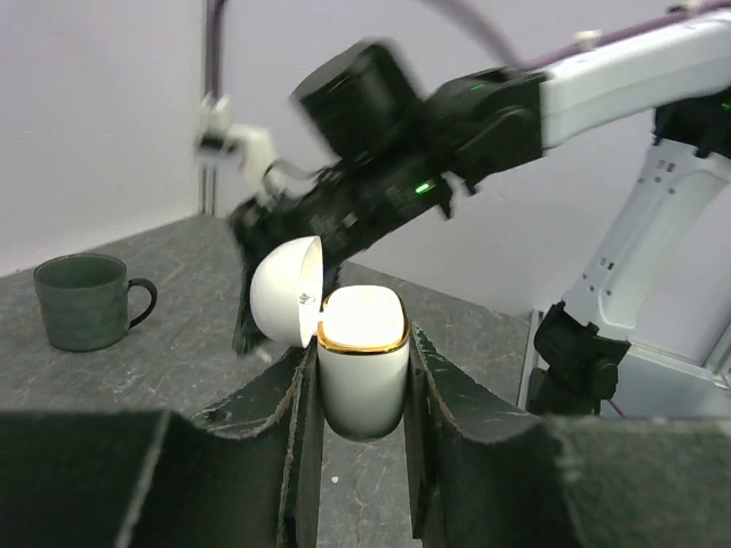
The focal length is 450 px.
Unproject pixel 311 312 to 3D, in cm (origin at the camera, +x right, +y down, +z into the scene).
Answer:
(-1.6, 0.9, 11.6)

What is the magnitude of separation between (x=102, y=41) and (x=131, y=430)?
2.772ft

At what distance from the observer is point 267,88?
86.5cm

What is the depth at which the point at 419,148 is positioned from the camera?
0.298m

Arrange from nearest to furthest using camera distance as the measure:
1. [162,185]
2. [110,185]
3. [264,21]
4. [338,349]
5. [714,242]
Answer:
1. [338,349]
2. [714,242]
3. [110,185]
4. [264,21]
5. [162,185]

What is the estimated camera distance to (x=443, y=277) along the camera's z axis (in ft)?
2.800

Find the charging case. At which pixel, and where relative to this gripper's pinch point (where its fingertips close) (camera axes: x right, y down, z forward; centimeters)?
(362, 360), offset (0.0, 0.0, -4.9)

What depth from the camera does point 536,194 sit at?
0.748 metres

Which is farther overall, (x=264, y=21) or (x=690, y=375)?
(x=264, y=21)

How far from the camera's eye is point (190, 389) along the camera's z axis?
0.491m

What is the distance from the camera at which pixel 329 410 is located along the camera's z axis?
0.110 metres

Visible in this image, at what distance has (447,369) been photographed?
10.4 cm

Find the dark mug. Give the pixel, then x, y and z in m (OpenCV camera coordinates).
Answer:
[86, 299], at (-0.310, 0.026, 0.480)

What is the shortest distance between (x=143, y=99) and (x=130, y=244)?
25.5cm

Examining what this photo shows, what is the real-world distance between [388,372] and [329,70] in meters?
0.226

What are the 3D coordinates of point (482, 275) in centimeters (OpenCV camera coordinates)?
(20.4, 0.0, 82.5)

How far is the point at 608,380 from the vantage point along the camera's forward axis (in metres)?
0.465

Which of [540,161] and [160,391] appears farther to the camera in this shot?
[540,161]

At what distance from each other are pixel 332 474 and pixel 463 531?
0.398m
